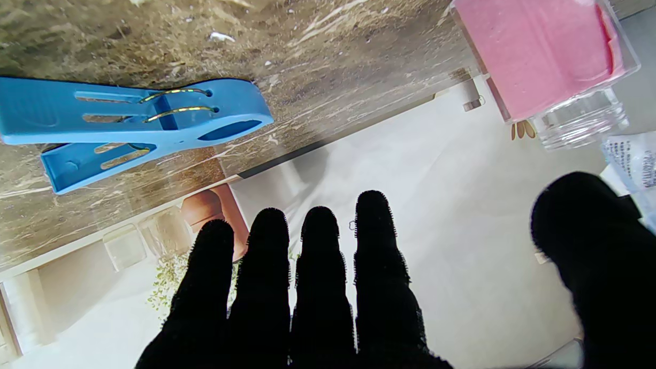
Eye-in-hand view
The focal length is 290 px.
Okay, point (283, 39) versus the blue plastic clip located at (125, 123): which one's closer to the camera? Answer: blue plastic clip located at (125, 123)
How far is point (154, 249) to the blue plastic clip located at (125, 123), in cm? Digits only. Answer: 52.1
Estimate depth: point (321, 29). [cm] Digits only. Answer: 18.6
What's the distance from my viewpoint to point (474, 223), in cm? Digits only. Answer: 69.1
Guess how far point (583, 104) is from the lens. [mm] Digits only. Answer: 184
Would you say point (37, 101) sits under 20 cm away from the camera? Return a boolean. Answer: true
